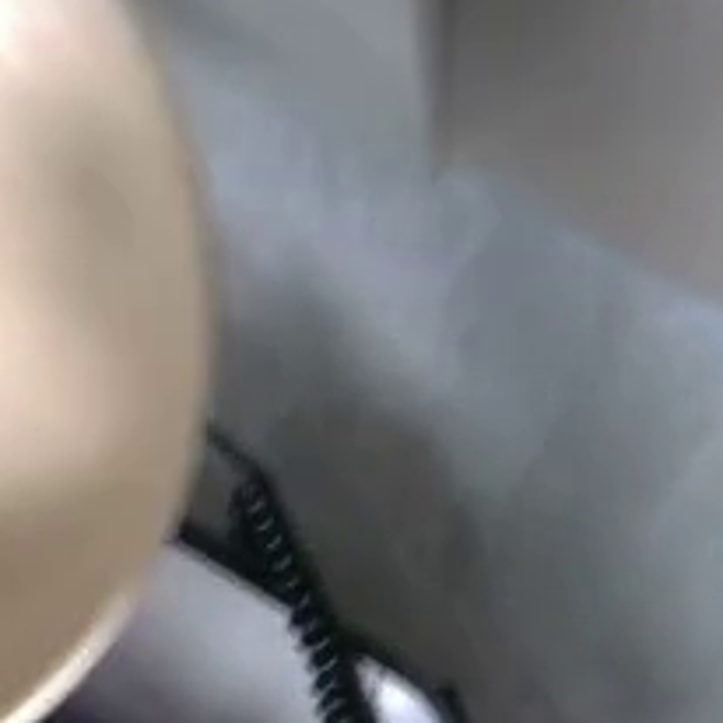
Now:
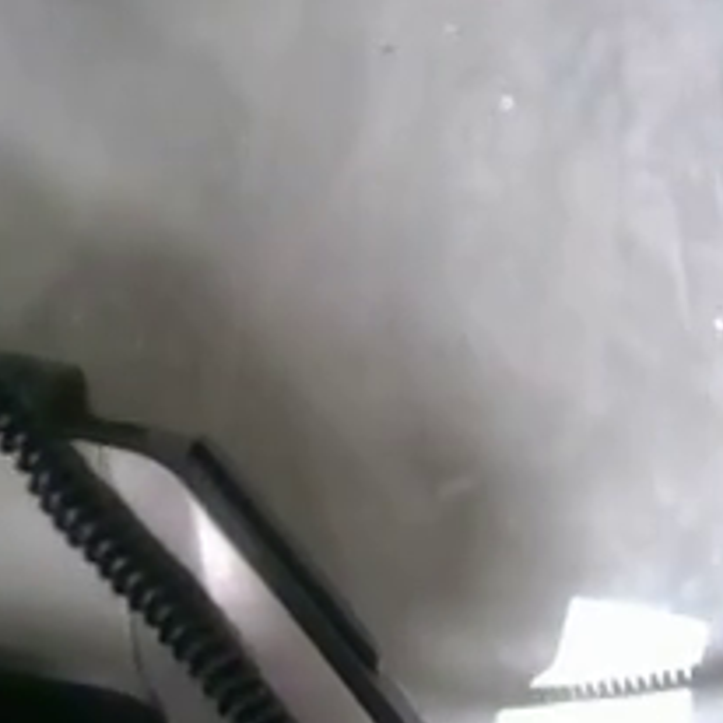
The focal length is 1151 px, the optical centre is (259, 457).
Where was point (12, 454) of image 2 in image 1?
[305, 653]
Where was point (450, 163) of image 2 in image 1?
[693, 501]
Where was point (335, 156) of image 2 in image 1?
[594, 458]
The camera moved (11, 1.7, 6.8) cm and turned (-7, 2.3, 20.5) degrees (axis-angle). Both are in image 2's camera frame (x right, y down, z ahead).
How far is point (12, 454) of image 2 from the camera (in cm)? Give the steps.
In image 1: (305, 653)
Lens distortion: small
Corrected for the turn = (305, 653) rotated by (7, -2.3, -20.5) degrees = (300, 493)
Parallax in x = 300 - 12 = 288 px
Pixels from centre = 300 - 259 = 41 px
Depth = (focal length × move right - pixels from centre × move ahead) / parallax = (1151 × 11 - 41 × 6.8) / 288 = (12661 - 278.8) / 288 = 12382.2 / 288 = 43.0 cm
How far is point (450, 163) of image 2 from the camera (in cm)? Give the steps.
In image 1: (693, 501)
Lens distortion: small
Corrected for the turn = (693, 501) rotated by (7, -2.3, -20.5) degrees = (609, 217)
Parallax in x = 609 - 450 = 159 px
Pixels from centre = 609 - 259 = 350 px
Depth = (focal length × move right - pixels from centre × move ahead) / parallax = (1151 × 11 - 350 × 6.8) / 159 = (12661 - 2380) / 159 = 10281 / 159 = 64.7 cm
